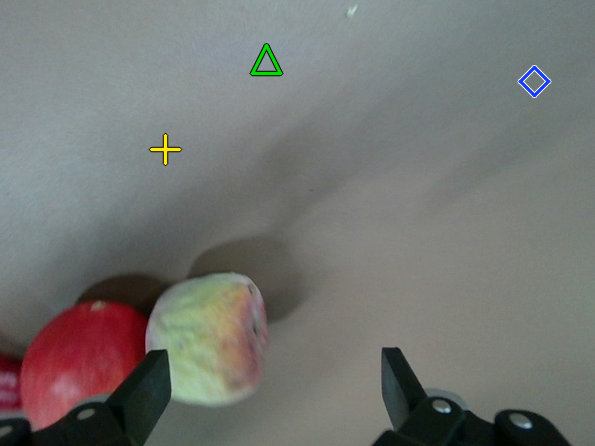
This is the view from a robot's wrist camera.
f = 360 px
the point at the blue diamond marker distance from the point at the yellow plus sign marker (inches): 8.8
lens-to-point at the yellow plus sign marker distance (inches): 8.2
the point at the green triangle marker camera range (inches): 7.7
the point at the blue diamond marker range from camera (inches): 8.5
